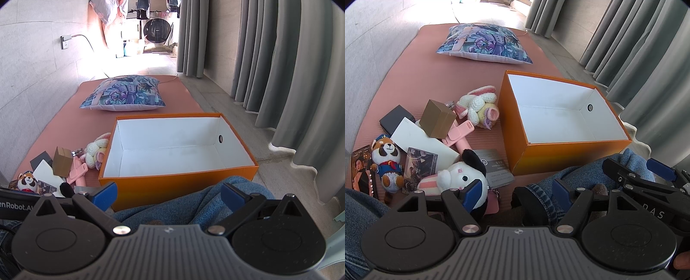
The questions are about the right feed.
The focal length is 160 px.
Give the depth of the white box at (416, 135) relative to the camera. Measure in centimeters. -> 27.6
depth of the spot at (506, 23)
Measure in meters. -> 1.095
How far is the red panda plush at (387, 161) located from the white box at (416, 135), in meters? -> 0.082
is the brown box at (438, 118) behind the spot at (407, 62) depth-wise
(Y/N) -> N
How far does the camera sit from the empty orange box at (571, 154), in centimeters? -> 30.5
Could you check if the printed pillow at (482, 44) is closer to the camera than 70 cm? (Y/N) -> Y
